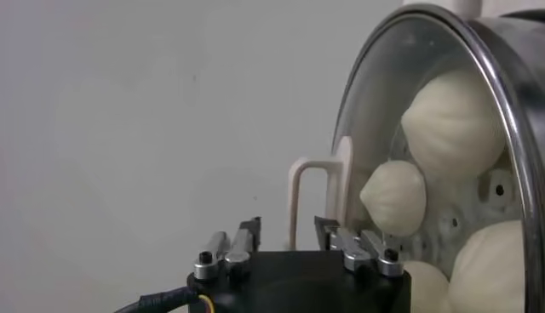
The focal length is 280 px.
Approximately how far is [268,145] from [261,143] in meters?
0.016

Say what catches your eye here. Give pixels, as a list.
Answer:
- glass lid [342,180]

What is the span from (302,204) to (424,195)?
326 millimetres

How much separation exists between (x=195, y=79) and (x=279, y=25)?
0.194 meters

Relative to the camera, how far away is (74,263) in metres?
0.573

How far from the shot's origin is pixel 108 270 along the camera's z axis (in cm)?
57.6

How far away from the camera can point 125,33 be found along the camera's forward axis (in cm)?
54.1

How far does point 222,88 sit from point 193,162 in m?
0.156

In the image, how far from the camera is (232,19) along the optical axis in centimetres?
53.9

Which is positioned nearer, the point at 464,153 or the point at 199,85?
the point at 464,153

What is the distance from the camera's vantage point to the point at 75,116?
0.553 meters

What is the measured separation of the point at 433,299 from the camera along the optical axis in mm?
238

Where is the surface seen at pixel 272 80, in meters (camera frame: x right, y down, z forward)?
(-0.001, -0.158, 0.550)

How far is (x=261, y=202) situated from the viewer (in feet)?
1.878

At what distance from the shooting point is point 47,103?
1.804 ft

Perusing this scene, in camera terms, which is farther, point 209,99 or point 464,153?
point 209,99

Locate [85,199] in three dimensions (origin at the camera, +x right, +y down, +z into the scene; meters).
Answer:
(-0.379, 0.078, 0.565)
